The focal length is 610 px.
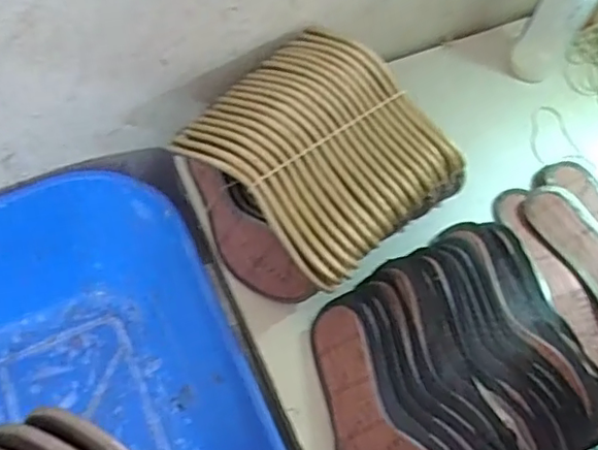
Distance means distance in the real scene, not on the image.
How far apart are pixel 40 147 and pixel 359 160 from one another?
34.0cm

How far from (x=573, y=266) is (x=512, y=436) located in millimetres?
201

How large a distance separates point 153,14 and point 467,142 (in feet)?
1.32

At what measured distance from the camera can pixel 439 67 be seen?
32.11 inches

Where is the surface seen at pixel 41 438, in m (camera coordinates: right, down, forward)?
(-0.122, 0.101, 0.290)

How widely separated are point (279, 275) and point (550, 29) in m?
0.45

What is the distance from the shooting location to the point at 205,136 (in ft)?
1.95

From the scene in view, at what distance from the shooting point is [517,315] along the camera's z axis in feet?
1.91

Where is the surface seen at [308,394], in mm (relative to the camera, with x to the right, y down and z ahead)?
(9, 162, 586)

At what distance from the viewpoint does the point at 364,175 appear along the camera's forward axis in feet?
1.85

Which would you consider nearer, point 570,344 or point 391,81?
point 570,344

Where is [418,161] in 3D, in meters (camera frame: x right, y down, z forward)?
(0.111, -0.059, 0.573)

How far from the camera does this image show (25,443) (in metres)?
0.29

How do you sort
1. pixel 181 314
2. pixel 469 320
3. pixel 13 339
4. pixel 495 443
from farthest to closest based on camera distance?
pixel 13 339 → pixel 181 314 → pixel 469 320 → pixel 495 443

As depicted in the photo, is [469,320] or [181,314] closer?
[469,320]

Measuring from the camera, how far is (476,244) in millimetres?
625

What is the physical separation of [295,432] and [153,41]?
0.40 m

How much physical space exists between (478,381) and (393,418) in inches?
3.25

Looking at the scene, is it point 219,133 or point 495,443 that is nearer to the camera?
point 495,443

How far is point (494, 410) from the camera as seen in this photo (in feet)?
1.71

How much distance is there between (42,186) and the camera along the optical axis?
0.69 metres

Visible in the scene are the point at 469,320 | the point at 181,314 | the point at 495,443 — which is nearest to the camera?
the point at 495,443

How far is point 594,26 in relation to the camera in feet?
2.72
